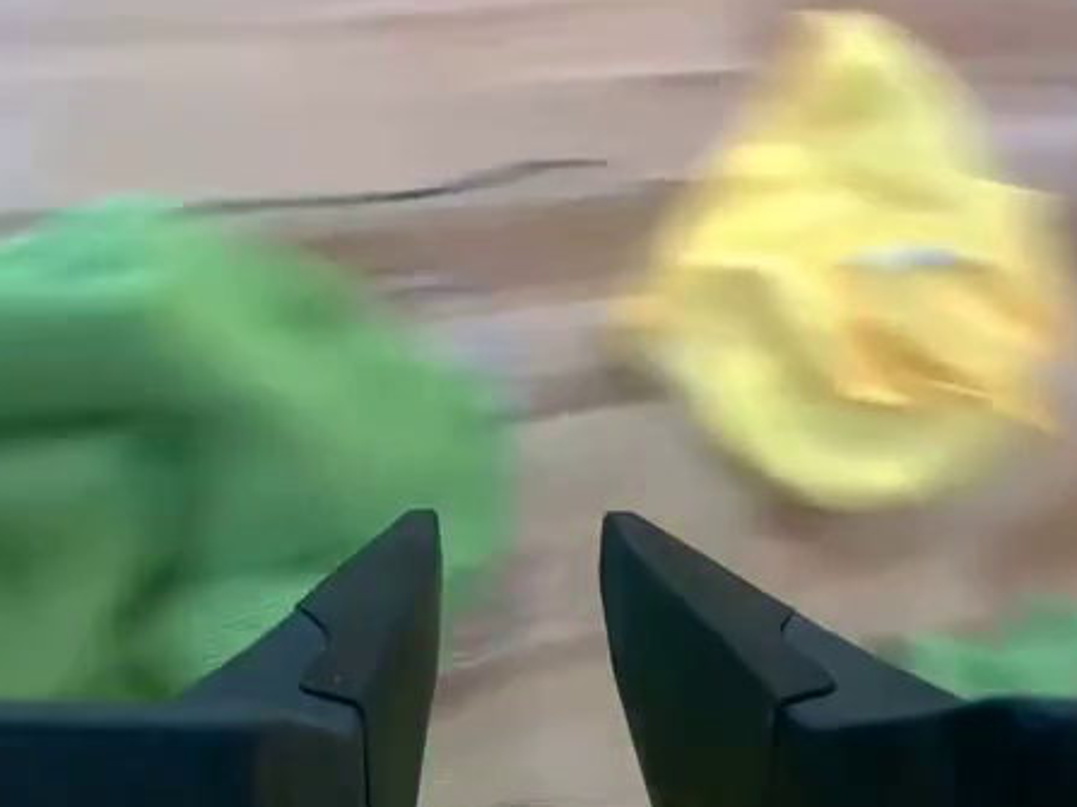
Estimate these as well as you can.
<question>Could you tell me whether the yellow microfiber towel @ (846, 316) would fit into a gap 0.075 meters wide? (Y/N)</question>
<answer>N</answer>
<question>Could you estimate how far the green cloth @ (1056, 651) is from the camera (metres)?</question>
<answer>0.358</answer>
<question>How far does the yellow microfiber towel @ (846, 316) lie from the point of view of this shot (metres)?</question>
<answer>0.333</answer>
